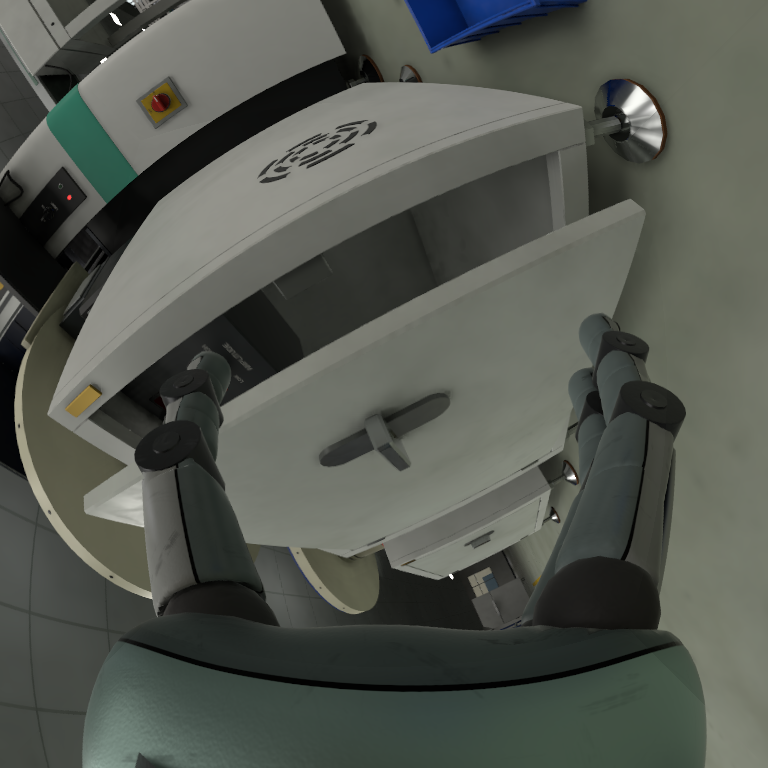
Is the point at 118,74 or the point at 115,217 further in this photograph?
the point at 115,217

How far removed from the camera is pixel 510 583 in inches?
282.68

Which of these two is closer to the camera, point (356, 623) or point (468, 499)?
point (468, 499)

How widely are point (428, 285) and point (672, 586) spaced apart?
0.984 metres

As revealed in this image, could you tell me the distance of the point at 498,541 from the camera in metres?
1.188

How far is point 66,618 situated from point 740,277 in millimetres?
2950

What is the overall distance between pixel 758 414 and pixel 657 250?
0.200 metres

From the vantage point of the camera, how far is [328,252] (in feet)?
2.720

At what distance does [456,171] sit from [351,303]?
0.774 meters

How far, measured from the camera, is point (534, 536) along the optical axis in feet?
7.752

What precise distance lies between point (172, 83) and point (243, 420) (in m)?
0.808

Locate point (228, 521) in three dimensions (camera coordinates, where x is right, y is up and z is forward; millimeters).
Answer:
(-32, -28, 65)

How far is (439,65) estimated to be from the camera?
42.8 cm

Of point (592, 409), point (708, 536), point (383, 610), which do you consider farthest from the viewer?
point (383, 610)

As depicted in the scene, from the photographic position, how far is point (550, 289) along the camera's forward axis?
188 mm

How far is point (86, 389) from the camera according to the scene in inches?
8.52

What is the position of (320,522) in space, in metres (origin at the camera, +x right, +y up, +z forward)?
(-0.074, -0.162, 0.397)

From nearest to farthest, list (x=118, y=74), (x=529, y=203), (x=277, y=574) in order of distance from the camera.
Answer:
(x=529, y=203)
(x=118, y=74)
(x=277, y=574)

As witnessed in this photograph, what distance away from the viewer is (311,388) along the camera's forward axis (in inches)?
7.06

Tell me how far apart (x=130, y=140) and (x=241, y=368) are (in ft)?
2.278

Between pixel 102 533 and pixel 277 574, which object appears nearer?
pixel 102 533

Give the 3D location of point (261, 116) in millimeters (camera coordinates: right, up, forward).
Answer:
(-315, 687, 710)

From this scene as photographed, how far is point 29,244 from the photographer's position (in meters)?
0.529
